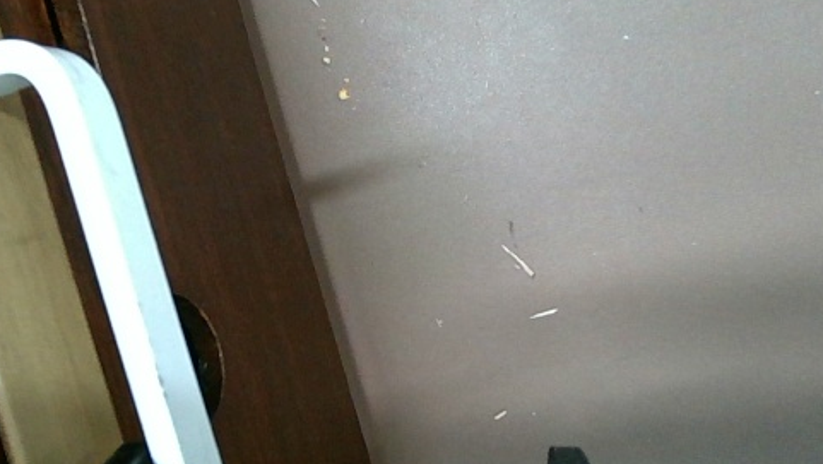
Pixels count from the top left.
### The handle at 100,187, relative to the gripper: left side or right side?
It's left for the handle at 100,187.

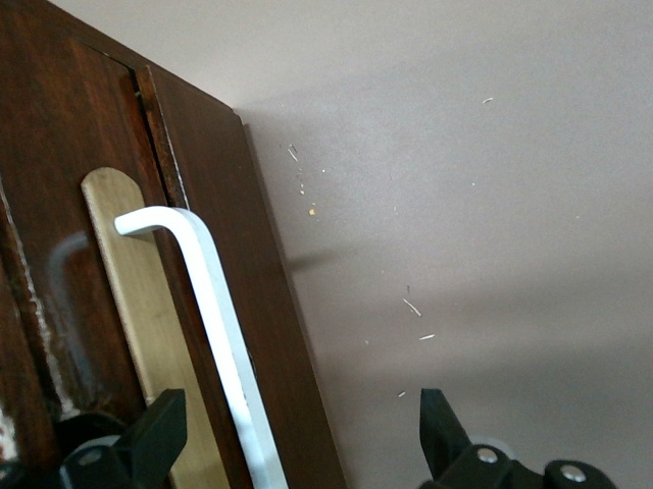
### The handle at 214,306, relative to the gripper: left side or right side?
It's left for the handle at 214,306.

